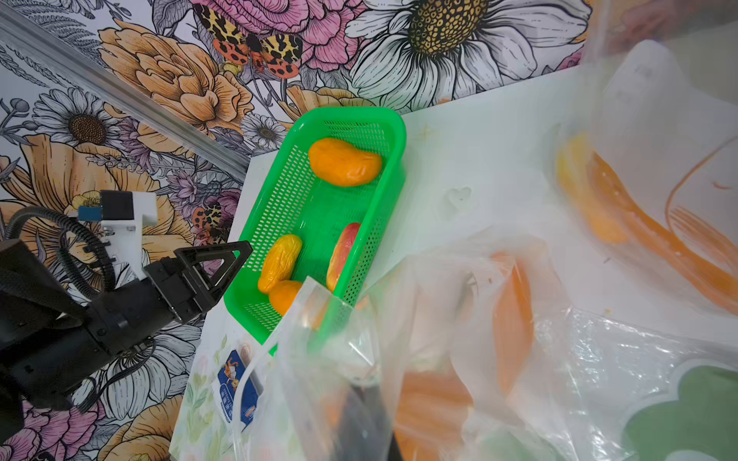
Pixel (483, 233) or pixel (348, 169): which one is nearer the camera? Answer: pixel (483, 233)
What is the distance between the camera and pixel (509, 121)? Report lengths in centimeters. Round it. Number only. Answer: 38
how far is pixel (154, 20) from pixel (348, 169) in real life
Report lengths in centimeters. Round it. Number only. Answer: 36
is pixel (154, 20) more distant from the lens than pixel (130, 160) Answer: no
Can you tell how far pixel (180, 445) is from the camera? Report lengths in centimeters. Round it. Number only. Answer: 55
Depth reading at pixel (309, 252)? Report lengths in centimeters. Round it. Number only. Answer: 50
